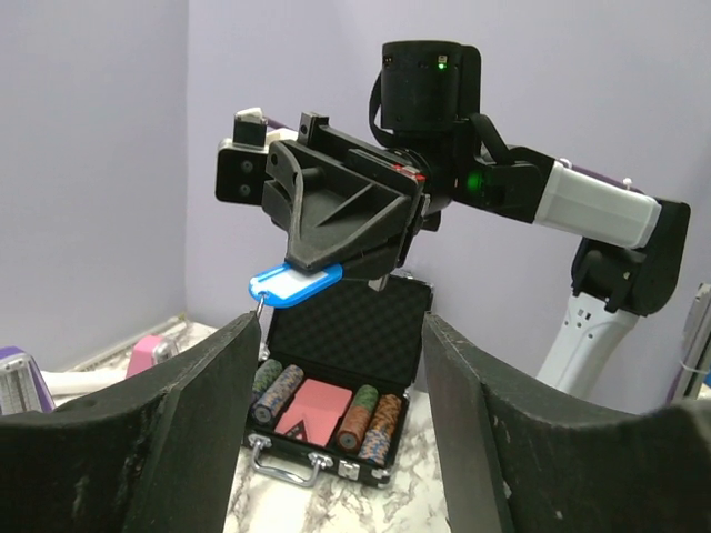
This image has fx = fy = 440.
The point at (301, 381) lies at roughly 80.9 cm from the camera.
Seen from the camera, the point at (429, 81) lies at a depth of 29.4 cm.
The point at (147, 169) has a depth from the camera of 86.4 cm.
